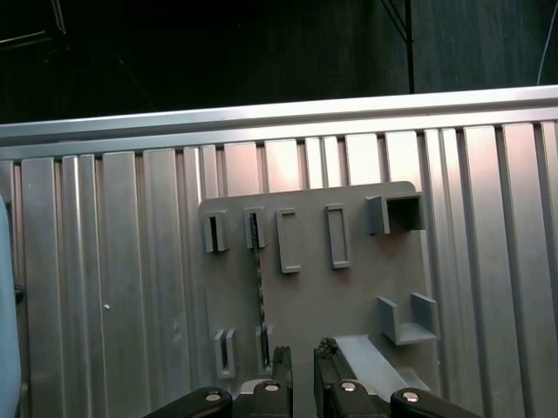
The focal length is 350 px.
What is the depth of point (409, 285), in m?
0.327
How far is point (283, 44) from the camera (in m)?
1.185
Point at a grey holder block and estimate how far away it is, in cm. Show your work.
Pixel: (223, 341)
Endpoints: (224, 330), (225, 378)
Size in pixels = sqrt((225 - 224)^2 + (378 - 330)^2) = 48 px
Real size: about 4.0 cm
Depth = focal length * real size / size in pixels = 350 * 4.0 / 48 = 29.2 cm
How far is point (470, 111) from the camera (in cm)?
34.7
